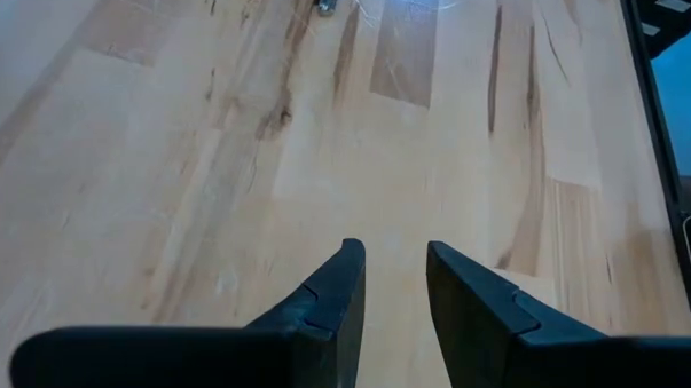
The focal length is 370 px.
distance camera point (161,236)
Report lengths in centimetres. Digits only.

18.9

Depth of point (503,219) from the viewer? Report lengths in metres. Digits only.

0.234

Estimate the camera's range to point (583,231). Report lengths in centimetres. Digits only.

24.2

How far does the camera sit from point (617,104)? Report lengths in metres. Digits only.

0.301

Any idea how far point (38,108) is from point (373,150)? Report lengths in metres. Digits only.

0.188

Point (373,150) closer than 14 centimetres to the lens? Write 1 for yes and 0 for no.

0

